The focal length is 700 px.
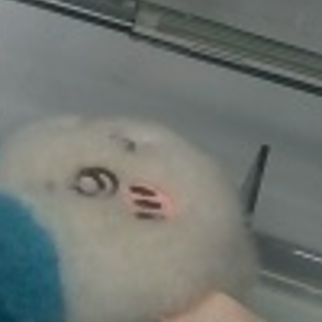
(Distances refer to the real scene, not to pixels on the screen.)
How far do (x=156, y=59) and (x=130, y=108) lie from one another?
0.014m

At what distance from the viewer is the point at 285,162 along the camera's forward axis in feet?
0.480

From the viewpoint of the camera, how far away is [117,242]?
102 millimetres

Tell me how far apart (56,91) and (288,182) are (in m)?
0.050

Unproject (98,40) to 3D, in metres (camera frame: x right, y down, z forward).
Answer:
(-0.012, -0.023, 0.133)

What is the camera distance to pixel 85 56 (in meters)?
0.136

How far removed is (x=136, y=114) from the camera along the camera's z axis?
14.4 cm

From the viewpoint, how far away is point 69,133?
122 millimetres

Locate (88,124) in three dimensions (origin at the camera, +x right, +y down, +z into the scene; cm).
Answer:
(-1.3, -0.7, 12.6)

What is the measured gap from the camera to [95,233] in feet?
0.338

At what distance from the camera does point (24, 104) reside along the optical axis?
14.8 centimetres

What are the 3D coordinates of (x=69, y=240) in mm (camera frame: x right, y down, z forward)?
(-14, 11, 102)

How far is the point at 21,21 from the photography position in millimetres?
132

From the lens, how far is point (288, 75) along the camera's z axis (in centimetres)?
13.1
